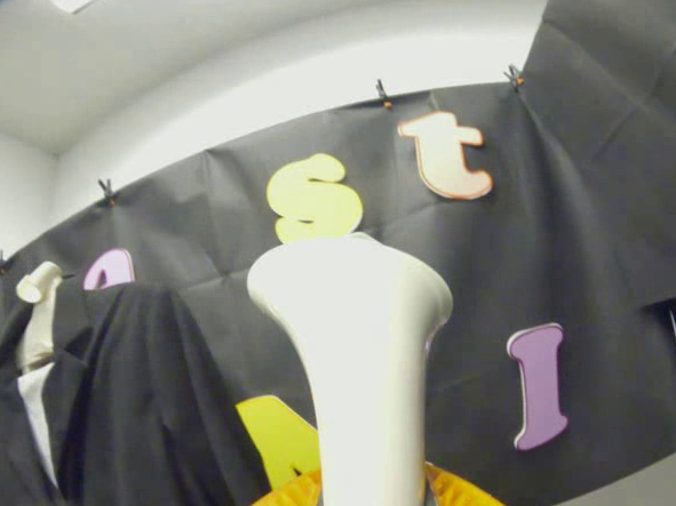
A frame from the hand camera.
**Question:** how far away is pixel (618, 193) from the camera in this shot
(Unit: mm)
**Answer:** 585 millimeters

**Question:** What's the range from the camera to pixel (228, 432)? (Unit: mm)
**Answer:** 293 millimeters

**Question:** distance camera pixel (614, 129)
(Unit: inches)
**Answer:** 20.6 inches

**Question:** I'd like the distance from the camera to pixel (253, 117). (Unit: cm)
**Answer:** 106.9 centimeters

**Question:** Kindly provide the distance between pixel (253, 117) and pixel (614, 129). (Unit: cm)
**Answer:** 97.0 centimeters

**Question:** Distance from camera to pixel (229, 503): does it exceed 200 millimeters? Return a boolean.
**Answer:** true

